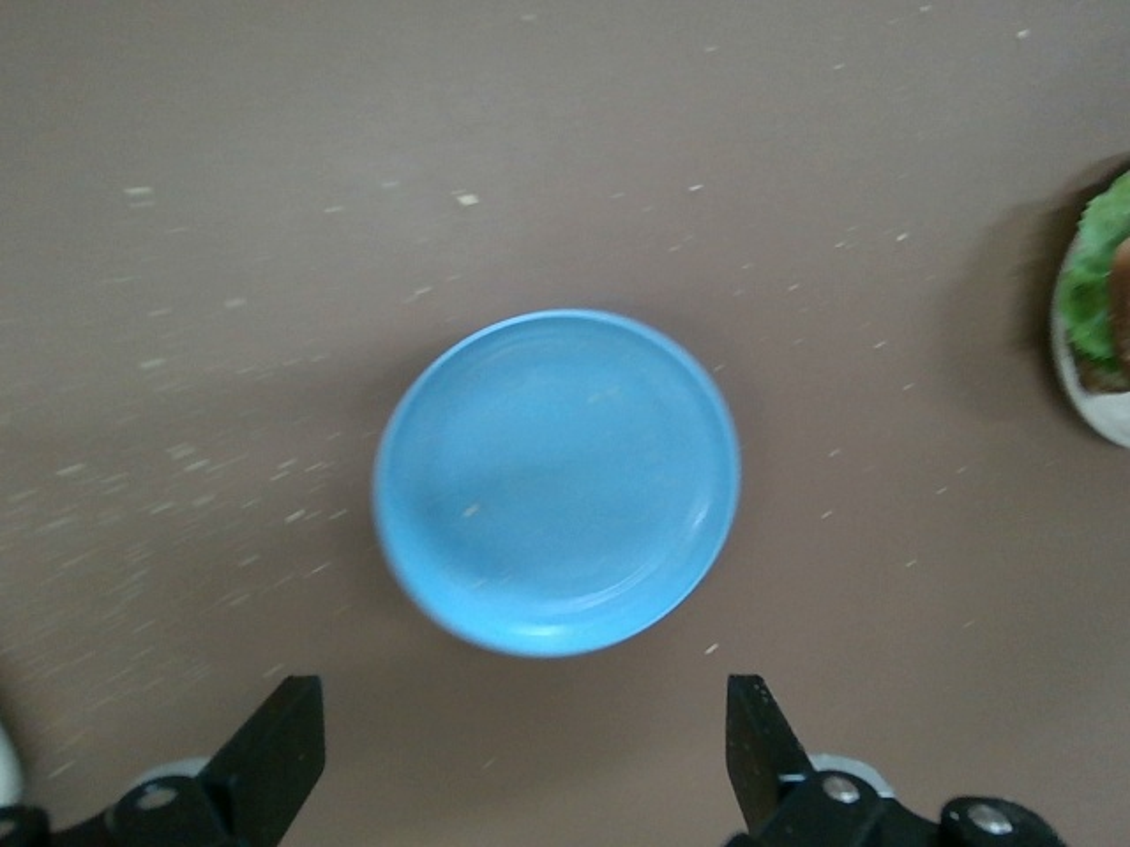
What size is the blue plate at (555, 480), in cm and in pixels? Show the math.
Real span ≈ 19.9 cm
Edge pixels: (427, 612), (685, 354)
Apparent span = √((685 - 427)² + (612 - 354)²) = 365 px
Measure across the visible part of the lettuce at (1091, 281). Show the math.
Real span ≈ 8.8 cm
Edge pixels: (1086, 355), (1098, 197)
Apparent span = √((1098 - 1086)² + (355 - 197)²) = 158 px
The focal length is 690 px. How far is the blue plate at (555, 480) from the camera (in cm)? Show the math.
Depth = focal length × real span / apparent span = 690 × 19.9 / 365 = 37.6 cm
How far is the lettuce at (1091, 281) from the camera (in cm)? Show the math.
Depth = focal length × real span / apparent span = 690 × 8.8 / 158 = 38.4 cm
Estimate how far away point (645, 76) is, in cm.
35.1
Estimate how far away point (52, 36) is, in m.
0.30
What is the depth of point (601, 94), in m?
0.35
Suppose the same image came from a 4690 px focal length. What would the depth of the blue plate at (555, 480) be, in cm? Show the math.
Depth = focal length × real span / apparent span = 4690 × 19.9 / 365 = 255.7 cm
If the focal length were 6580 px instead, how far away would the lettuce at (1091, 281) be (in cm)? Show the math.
Depth = focal length × real span / apparent span = 6580 × 8.8 / 158 = 366.5 cm
